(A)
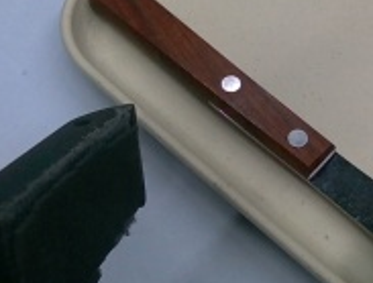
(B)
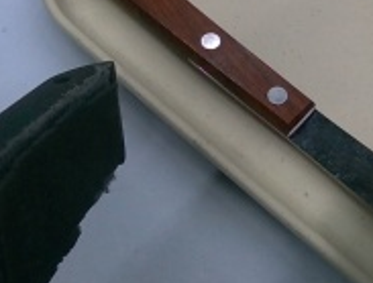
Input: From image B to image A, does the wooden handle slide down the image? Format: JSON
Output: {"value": "yes"}
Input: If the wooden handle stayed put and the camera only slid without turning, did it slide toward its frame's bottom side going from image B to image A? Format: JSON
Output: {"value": "no"}
